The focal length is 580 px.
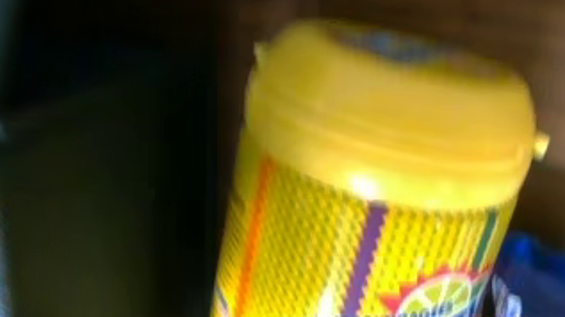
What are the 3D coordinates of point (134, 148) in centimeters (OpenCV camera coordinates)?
(-2.8, -0.2, 11.6)

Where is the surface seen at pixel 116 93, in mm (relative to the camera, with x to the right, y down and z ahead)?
(-29, -11, 107)

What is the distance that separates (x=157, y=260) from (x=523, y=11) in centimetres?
10.2

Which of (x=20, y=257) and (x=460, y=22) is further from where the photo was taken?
(x=460, y=22)

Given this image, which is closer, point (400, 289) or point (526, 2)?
point (400, 289)

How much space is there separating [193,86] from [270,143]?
46 millimetres

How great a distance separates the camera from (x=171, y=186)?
0.137 metres

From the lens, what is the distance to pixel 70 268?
101 millimetres

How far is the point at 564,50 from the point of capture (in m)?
0.131

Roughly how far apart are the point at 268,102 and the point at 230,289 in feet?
0.128

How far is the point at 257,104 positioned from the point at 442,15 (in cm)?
5.8

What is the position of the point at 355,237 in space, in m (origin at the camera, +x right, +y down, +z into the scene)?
(0.012, 0.013, 0.095)

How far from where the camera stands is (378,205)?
0.304ft

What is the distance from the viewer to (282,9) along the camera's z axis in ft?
0.471

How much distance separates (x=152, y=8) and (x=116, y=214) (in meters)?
0.062

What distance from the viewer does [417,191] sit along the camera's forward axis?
9.2 centimetres

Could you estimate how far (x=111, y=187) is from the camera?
0.361 ft

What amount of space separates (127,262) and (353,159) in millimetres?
55

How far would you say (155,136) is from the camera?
0.410 feet

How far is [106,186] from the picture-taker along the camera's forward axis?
108mm

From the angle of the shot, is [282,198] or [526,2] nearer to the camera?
[282,198]
